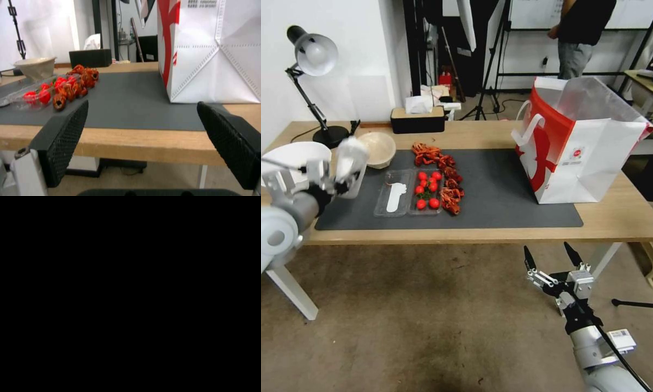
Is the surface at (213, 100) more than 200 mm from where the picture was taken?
yep
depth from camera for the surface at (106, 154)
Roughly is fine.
about 214 mm
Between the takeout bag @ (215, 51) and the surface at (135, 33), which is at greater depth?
the surface at (135, 33)
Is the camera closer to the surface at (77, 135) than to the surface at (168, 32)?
yep
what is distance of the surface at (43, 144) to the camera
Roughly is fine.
about 72 mm
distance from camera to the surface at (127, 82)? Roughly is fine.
about 490 mm
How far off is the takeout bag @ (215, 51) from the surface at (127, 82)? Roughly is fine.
about 287 mm
